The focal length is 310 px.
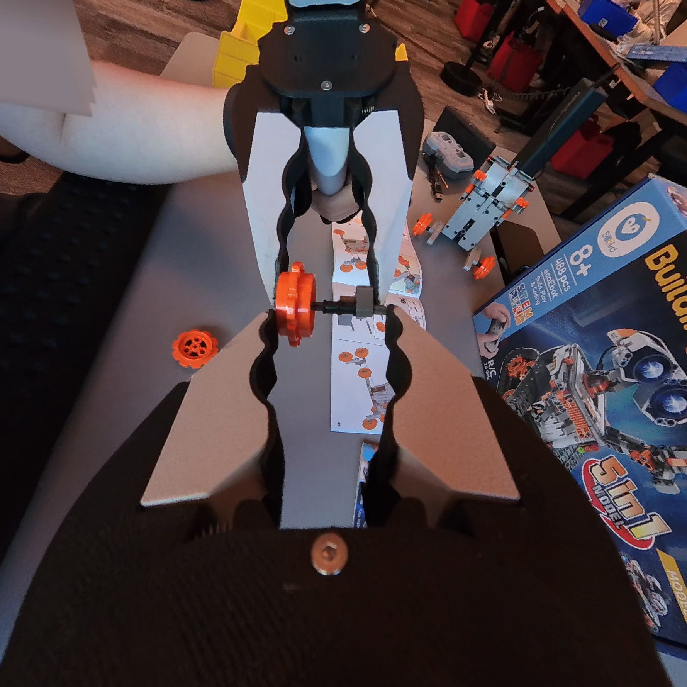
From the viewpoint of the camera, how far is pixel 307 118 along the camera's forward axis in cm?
16.7

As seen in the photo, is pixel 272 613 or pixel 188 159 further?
pixel 188 159

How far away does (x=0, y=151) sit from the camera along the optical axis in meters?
0.42

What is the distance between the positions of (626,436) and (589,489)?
0.05 metres

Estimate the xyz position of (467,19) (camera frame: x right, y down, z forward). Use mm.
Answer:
(1322, -3475, 3296)

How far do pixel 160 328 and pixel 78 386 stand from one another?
8.0 centimetres

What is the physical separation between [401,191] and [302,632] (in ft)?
0.52

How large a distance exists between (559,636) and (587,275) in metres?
0.34

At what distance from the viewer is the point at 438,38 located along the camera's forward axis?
3132 mm

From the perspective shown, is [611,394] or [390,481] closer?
[390,481]

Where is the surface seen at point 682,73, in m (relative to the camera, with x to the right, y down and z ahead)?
(1.635, -1.307, 1.524)

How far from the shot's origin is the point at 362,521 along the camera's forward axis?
28.0 centimetres

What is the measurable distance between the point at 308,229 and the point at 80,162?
0.24 meters

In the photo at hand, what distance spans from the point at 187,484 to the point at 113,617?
0.074ft

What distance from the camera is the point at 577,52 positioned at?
1.95 metres

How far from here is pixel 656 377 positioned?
23.3 centimetres

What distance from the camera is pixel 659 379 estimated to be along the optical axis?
0.23 metres

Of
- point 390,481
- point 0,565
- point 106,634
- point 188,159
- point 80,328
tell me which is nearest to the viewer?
point 106,634

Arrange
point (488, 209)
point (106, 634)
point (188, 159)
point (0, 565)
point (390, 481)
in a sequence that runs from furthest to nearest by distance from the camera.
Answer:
point (488, 209) > point (188, 159) > point (0, 565) > point (390, 481) > point (106, 634)

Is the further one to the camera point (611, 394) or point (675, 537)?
point (611, 394)

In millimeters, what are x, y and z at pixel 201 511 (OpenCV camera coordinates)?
(-28, 33, 61)

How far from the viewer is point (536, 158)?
2.004 ft

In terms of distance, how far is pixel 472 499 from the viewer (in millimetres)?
63
